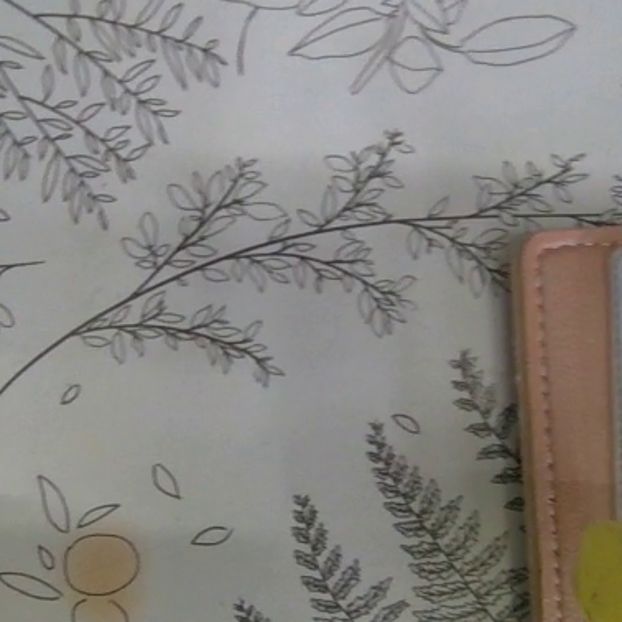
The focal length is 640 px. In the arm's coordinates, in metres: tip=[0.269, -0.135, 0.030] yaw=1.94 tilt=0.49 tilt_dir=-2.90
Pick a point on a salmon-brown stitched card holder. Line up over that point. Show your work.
Salmon-brown stitched card holder: pixel (578, 390)
Where the gripper would land: (247, 528)
Gap right in the image ≈ 0.059 m
Gap up in the image ≈ 0.023 m
Image right, in the arm's axes = (cos(yaw), sin(yaw)) = (cos(1.94), sin(1.94)) = (-0.361, 0.933)
Image up, in the arm's axes = (-sin(yaw), cos(yaw)) = (-0.933, -0.361)
Move = gap right * image right + gap up * image up = 0.059 * (-0.361, 0.933) + 0.023 * (-0.933, -0.361) = (-0.043, 0.047) m
Target = tip + move = (0.269, -0.135) + (-0.043, 0.047) = (0.226, -0.088) m
Length of the move = sqrt((-0.043)^2 + 0.047^2) = 0.064 m
Already lined up (within 0.02 m)? 0.064 >= 0.02, so no
